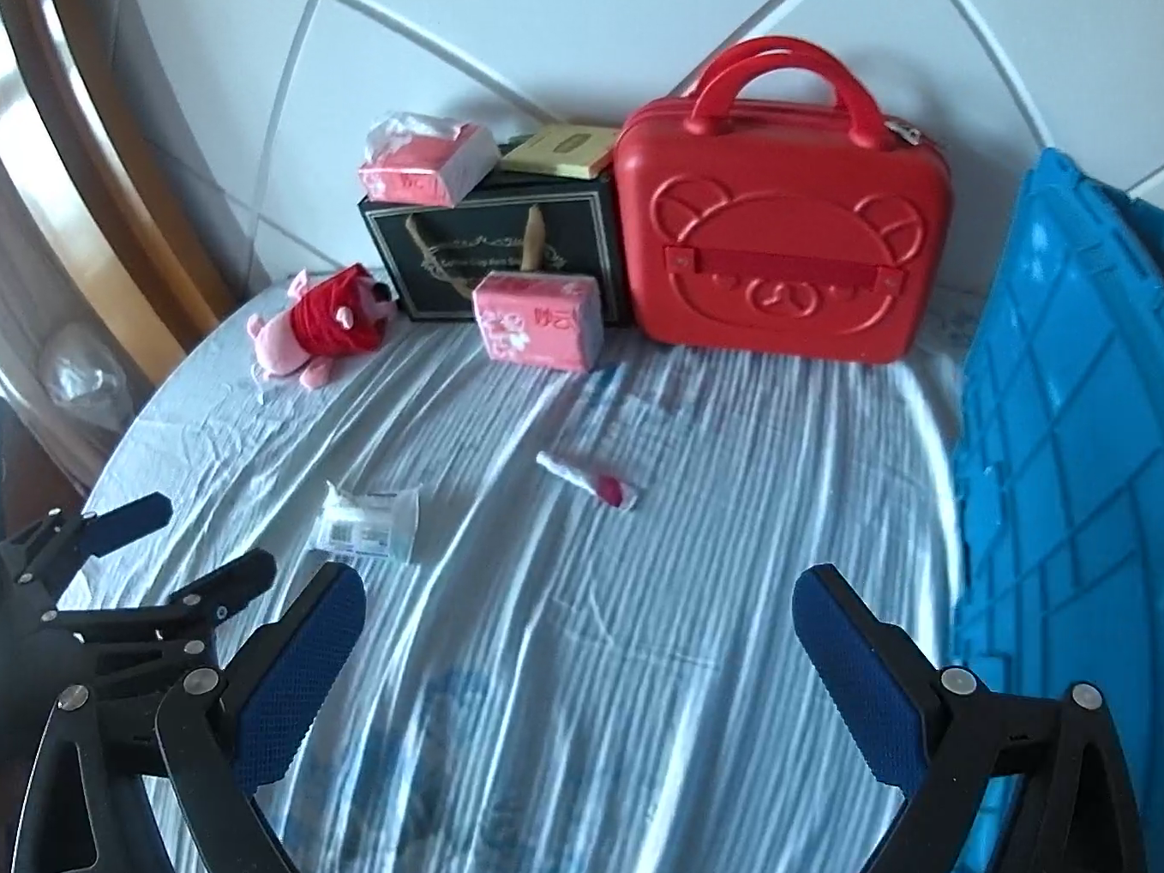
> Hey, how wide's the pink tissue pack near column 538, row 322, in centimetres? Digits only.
13.1
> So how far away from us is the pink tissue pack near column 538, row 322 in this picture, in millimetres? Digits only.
505
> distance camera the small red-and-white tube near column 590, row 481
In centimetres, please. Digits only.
45.3
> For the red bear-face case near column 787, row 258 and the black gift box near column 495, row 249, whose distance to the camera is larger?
black gift box
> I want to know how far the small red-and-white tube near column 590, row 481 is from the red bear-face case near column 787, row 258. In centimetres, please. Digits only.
25.3
